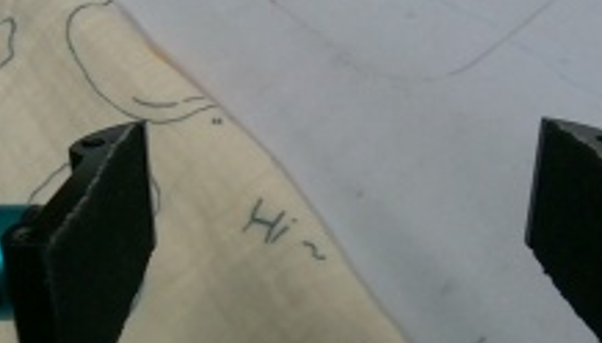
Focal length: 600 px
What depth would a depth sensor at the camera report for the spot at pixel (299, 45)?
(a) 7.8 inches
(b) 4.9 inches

(a) 7.8 inches

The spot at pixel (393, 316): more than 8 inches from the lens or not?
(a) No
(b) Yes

(a) No

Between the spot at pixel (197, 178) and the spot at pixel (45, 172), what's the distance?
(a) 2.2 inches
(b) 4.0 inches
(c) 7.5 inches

(a) 2.2 inches

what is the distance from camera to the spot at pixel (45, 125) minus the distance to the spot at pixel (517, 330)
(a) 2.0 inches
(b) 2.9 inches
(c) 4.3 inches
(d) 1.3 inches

(a) 2.0 inches

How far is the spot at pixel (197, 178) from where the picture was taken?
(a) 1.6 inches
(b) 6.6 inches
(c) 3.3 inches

(b) 6.6 inches

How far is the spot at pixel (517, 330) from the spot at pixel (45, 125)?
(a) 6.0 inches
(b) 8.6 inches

(a) 6.0 inches

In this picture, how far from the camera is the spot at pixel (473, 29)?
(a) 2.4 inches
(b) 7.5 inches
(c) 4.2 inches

(b) 7.5 inches

